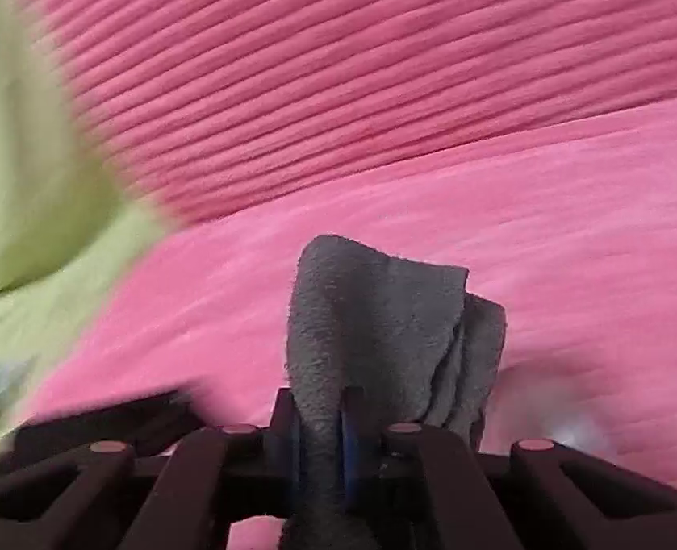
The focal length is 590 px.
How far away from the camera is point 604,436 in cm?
23.8

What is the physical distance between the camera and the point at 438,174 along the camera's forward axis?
1.673ft

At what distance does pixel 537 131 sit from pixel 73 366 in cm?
45.0

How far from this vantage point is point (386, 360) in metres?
0.158

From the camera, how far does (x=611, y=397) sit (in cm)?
25.4

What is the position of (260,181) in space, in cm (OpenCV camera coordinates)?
(-7.7, -9.2, 58.3)

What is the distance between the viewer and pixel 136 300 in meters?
0.531

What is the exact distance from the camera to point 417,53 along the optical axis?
0.486 m

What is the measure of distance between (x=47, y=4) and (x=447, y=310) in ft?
1.796

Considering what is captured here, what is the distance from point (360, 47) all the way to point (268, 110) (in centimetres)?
10.6

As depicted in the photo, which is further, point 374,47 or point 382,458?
point 374,47

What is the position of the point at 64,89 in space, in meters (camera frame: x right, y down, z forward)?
(-0.302, -0.204, 0.587)

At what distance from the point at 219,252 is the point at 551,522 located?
50.0 cm

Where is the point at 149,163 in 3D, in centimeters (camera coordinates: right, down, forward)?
(-19.8, -11.7, 59.8)

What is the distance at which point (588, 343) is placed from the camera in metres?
0.287

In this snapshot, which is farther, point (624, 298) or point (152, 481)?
point (624, 298)

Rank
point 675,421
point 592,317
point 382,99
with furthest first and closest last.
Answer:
point 382,99 → point 592,317 → point 675,421

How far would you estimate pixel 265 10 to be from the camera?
486 millimetres

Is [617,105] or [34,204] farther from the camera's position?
[34,204]

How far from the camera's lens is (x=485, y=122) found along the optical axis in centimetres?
50.8

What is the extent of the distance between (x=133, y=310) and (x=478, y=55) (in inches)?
14.87

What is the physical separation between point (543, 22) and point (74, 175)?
53.0 centimetres

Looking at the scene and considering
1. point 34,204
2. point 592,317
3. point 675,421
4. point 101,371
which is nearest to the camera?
point 675,421
